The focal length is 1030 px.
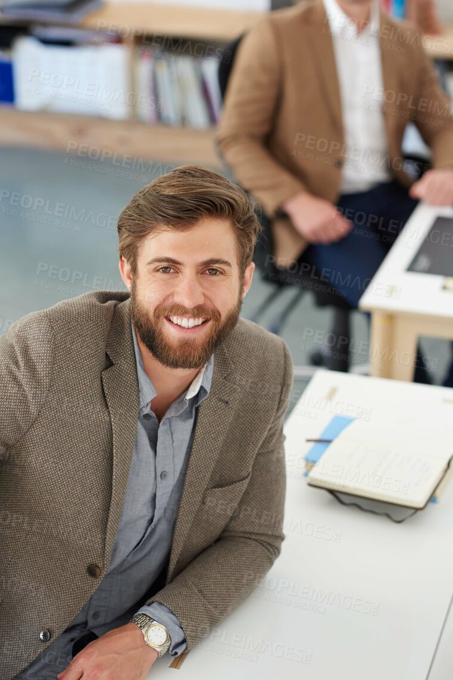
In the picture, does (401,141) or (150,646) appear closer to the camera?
(150,646)

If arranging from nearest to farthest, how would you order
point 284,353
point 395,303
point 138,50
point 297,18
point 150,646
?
point 150,646
point 284,353
point 395,303
point 297,18
point 138,50

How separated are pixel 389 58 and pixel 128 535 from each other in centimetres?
227

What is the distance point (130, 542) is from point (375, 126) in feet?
7.24

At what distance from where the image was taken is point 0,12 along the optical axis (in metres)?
5.02

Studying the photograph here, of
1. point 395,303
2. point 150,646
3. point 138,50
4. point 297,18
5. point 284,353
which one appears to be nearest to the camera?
point 150,646

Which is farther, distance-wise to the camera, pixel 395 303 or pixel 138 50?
pixel 138 50

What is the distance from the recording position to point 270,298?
370cm

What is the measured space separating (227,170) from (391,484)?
11.6 feet

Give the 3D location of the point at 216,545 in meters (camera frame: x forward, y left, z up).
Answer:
(1.65, 0.02, -0.33)

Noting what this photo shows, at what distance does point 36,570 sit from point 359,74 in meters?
2.40

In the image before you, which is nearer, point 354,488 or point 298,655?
point 298,655

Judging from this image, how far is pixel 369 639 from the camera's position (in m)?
1.53

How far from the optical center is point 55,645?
63.1 inches

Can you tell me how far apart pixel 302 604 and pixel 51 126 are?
4.11 metres

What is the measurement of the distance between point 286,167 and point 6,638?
7.03ft

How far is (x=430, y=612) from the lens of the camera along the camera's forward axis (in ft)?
5.20

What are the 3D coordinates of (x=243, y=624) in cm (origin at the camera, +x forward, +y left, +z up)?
(155, -2, -42)

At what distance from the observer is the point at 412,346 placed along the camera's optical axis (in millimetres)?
2589

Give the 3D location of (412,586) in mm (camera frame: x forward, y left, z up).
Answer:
(1631, -291, -385)

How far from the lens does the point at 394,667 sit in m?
1.49

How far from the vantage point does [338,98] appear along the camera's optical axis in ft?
10.8

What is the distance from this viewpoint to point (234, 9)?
17.4 feet
